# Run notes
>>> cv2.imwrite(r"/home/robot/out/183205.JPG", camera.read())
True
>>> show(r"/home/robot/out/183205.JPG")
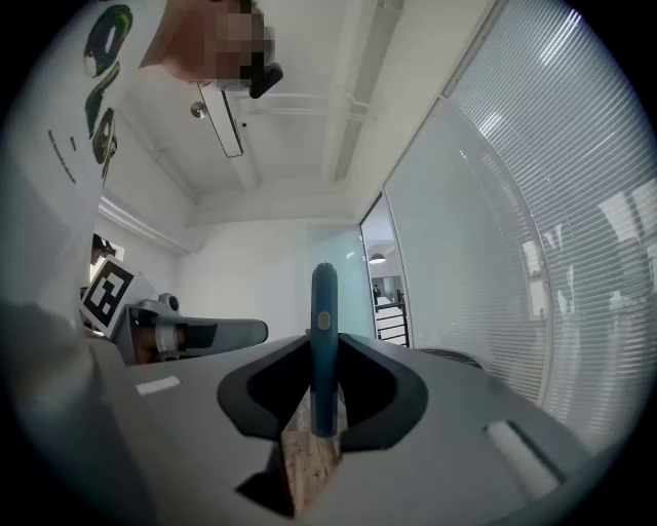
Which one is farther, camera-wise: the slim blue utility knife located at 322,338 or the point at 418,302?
The point at 418,302, by depth.

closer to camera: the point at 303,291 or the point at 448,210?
That's the point at 448,210.

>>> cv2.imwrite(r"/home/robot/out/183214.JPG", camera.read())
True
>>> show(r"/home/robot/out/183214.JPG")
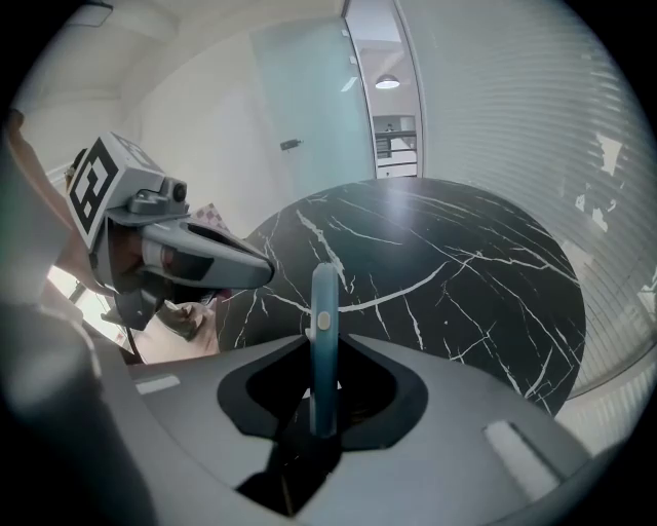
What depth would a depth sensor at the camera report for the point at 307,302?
0.21m from the camera.

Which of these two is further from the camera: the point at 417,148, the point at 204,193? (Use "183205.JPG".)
The point at 204,193, by depth.

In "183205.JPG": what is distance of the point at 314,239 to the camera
Looks like 2.40m.

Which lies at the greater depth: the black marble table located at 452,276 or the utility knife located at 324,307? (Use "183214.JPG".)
The black marble table is further.

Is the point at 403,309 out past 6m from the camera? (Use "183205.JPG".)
no

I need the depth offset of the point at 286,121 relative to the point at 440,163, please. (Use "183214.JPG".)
The gap is 0.61m.

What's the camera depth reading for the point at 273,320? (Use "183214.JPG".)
It's about 0.19m away.

